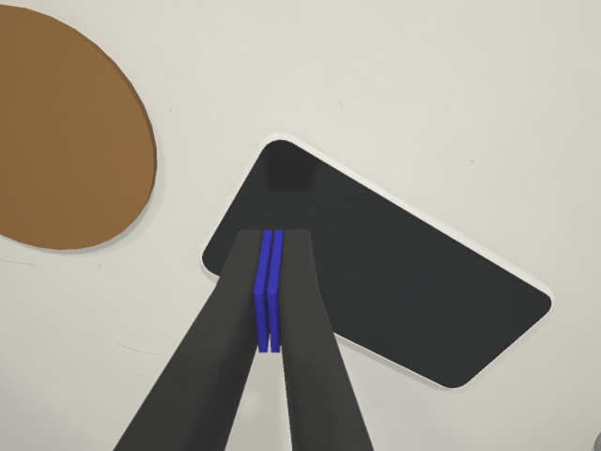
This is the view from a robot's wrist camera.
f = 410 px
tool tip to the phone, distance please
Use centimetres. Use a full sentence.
Distance from the claw tips to the phone is estimated at 6.1 cm.

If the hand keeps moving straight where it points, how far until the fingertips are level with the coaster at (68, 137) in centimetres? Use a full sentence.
For the fingertips to be even with the coaster, the arm must advance 4.4 cm.

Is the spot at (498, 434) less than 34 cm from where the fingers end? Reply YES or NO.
YES

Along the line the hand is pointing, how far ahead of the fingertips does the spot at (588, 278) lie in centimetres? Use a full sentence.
Depth-wise, along the approach, the spot at (588, 278) lies in front of the fingers by 4.3 cm.

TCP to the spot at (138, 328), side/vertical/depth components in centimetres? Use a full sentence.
In gripper coordinates, the offset from the fingertips to the spot at (138, 328) is 7.1 cm to the left, 7.2 cm down and 4.5 cm forward.

